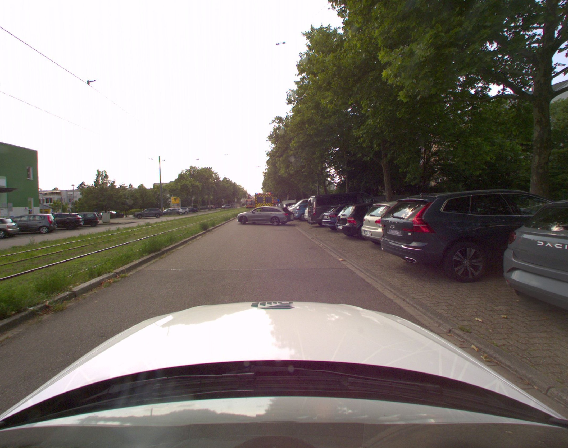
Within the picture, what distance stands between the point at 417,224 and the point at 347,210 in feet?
21.7

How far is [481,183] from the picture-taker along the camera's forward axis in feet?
96.9

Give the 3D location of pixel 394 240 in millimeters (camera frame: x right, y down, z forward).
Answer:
(2274, 333, 5566)

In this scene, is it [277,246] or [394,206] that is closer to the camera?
[394,206]

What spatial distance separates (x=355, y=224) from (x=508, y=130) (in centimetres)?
1080

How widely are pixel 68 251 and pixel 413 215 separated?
10924 millimetres

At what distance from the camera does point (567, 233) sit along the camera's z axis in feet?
9.47

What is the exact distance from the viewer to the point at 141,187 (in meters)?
52.9

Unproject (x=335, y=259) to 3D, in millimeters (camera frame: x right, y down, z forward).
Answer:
(1408, 964, 7402)

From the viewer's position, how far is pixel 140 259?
6.66m

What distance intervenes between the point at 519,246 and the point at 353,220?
6.86 metres

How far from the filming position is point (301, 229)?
16.3 meters

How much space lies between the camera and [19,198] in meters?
28.5

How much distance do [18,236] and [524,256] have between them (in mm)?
26159

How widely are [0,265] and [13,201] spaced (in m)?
31.8

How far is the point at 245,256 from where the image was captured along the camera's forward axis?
25.7 ft

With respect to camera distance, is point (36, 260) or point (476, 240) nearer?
point (476, 240)

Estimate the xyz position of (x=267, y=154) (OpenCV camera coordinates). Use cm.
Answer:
(-155, -597, 2175)

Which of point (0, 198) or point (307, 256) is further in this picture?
point (0, 198)

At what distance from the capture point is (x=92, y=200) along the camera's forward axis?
131ft

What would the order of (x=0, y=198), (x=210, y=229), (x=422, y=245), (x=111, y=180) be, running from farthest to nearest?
(x=111, y=180) → (x=0, y=198) → (x=210, y=229) → (x=422, y=245)

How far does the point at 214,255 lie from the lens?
784 centimetres

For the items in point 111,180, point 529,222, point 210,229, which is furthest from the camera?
point 111,180
